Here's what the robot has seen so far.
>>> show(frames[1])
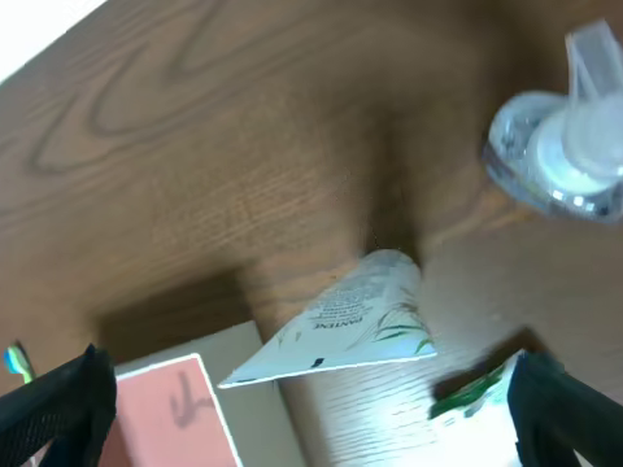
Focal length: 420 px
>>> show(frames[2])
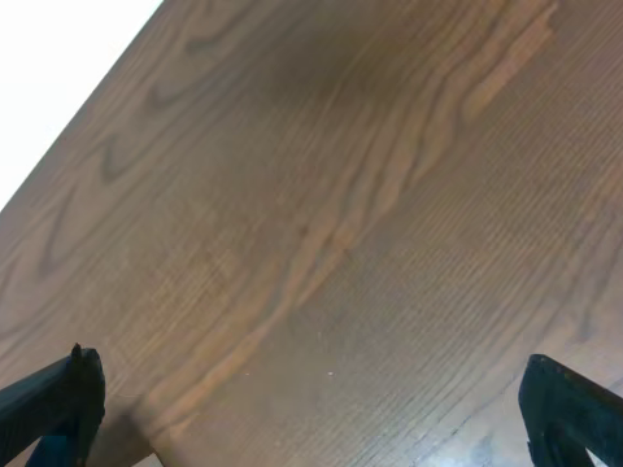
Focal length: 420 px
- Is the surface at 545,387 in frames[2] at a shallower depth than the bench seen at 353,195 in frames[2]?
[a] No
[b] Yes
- [b]
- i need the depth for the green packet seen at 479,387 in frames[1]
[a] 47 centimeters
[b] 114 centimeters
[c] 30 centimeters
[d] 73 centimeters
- [c]
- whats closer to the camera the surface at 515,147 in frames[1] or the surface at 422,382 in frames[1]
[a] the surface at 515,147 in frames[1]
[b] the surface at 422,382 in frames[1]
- [a]
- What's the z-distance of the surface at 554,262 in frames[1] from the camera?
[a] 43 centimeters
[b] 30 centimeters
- [b]
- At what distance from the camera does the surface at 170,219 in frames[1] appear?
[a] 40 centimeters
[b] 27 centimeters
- [a]
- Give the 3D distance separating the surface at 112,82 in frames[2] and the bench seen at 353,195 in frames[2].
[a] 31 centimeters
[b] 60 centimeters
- [a]
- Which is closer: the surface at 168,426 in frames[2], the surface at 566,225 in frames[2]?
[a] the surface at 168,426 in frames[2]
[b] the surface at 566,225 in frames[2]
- [b]
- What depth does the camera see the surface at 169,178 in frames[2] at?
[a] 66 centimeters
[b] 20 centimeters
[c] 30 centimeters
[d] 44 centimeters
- [d]
